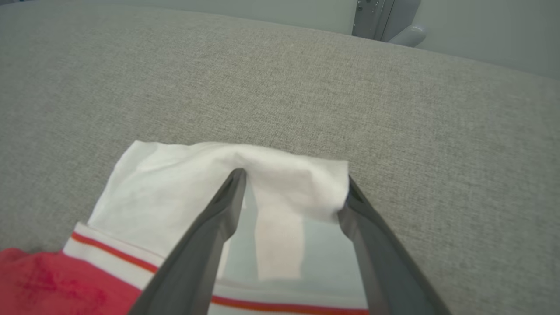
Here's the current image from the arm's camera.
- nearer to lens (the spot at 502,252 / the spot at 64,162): the spot at 502,252
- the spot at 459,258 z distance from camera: 0.10 m
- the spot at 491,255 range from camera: 0.10 m
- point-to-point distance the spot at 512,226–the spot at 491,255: 0.02 m
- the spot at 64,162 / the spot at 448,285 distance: 0.23 m
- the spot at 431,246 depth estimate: 0.10 m
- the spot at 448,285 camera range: 0.09 m
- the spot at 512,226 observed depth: 0.10 m
